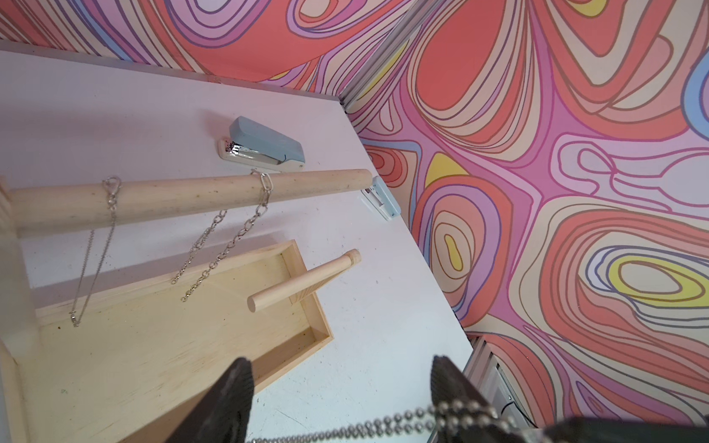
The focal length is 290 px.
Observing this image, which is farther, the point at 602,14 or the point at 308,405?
the point at 602,14

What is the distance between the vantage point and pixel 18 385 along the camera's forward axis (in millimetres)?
214

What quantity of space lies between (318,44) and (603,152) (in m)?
0.609

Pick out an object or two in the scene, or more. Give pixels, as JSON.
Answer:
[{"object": "heavier link chain", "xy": [239, 235]}, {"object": "thin chain", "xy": [113, 208]}, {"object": "necklace", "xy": [371, 427]}]

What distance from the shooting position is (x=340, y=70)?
75.0 cm

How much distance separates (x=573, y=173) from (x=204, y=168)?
2.258 feet

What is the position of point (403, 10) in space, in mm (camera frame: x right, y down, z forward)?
(117, -481, 685)

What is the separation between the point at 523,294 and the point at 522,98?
412 mm

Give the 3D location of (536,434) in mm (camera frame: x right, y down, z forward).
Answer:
(42, 46, 70)

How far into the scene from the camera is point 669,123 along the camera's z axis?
0.504 metres

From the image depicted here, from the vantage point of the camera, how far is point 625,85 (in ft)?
1.718

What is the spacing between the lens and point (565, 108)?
1.894ft

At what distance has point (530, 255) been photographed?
666 mm

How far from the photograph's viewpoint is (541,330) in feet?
2.254

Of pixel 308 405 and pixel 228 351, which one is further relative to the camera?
pixel 308 405

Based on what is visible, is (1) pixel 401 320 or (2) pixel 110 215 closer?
(2) pixel 110 215

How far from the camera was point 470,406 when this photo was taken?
2.93 inches

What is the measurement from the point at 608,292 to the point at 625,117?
31.5cm
